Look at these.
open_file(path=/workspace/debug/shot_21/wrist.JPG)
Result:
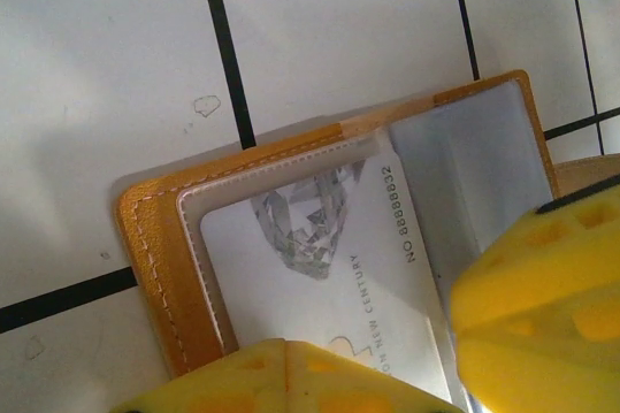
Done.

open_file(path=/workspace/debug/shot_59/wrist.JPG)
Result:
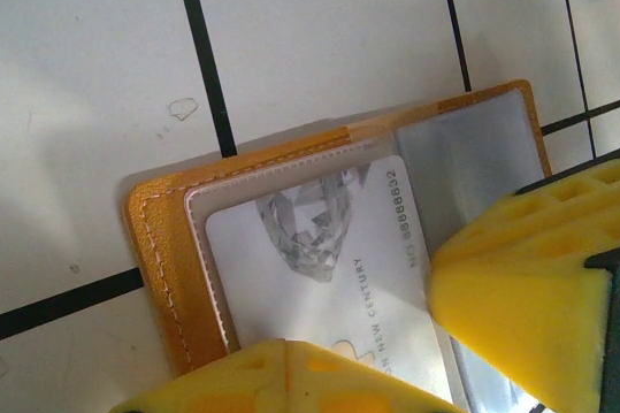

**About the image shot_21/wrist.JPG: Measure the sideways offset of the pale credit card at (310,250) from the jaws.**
0.7 centimetres to the right

